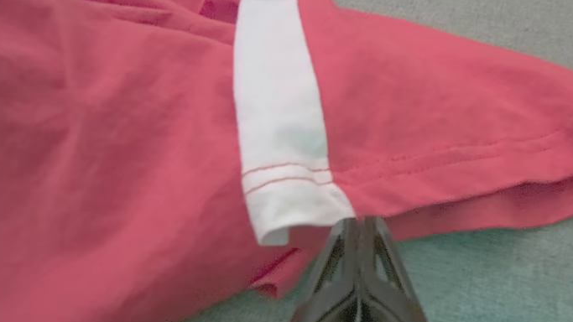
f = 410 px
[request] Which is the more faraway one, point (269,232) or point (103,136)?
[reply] point (103,136)
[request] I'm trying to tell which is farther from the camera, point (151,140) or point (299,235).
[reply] point (151,140)
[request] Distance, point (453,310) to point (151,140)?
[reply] 0.103 m
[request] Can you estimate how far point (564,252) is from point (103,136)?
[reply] 0.146 m
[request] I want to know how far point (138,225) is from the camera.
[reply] 0.119 m
